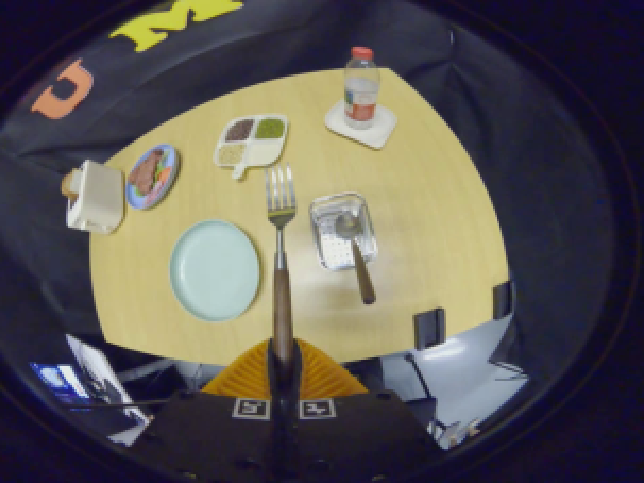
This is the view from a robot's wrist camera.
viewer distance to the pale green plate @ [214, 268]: 370 mm.
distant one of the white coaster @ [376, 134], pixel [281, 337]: The white coaster @ [376, 134].
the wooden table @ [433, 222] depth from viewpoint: 354 mm.
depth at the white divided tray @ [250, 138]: 402 mm.
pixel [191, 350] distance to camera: 350 mm.
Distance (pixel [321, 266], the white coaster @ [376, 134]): 330 mm.
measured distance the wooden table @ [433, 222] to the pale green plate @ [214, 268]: 419 mm.
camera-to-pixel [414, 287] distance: 338 mm.
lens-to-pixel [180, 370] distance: 1108 mm.
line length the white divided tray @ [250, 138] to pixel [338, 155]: 196 mm.
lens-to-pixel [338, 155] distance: 393 mm.
